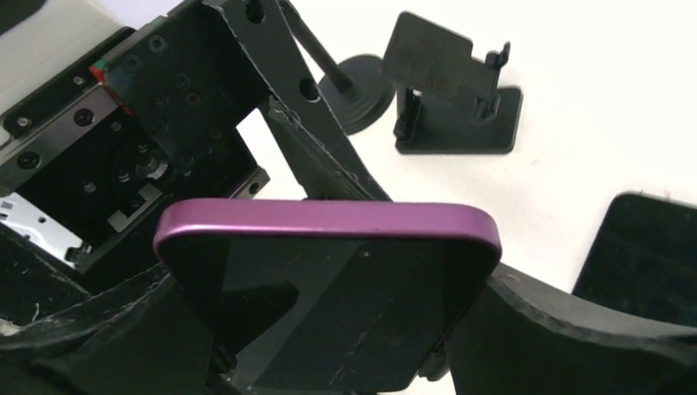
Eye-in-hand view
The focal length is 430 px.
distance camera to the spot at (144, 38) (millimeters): 132
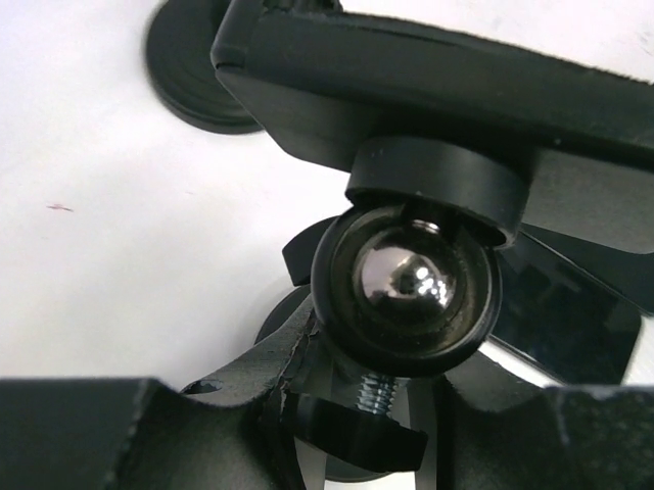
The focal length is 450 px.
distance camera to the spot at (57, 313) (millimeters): 262
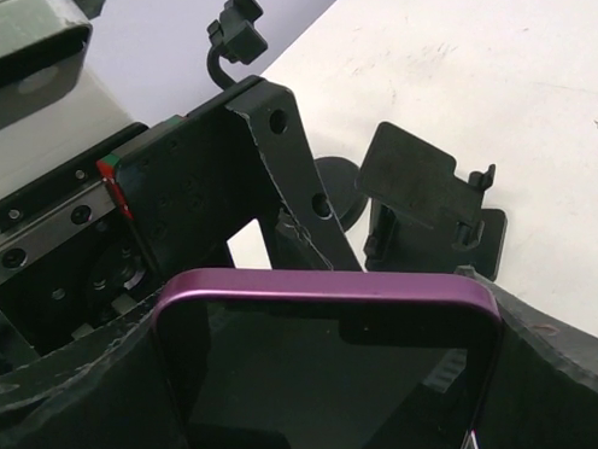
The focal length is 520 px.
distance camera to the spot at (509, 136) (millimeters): 485
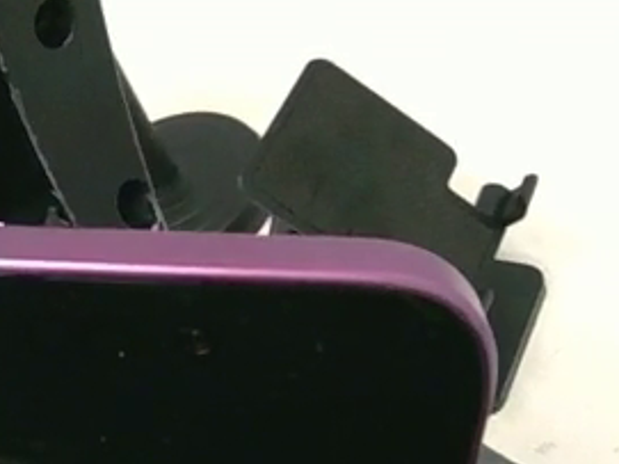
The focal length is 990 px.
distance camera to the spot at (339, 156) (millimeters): 363
